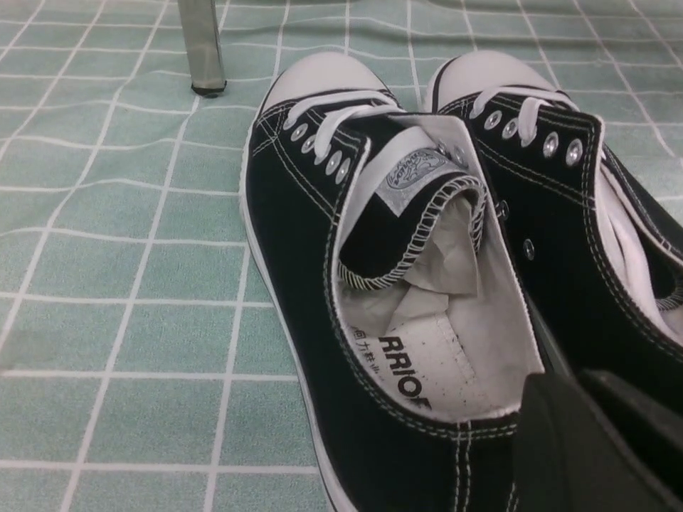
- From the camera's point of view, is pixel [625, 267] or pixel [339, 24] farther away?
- pixel [339, 24]
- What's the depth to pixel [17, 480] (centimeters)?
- 22.8 cm
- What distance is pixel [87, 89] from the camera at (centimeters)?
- 42.3 cm
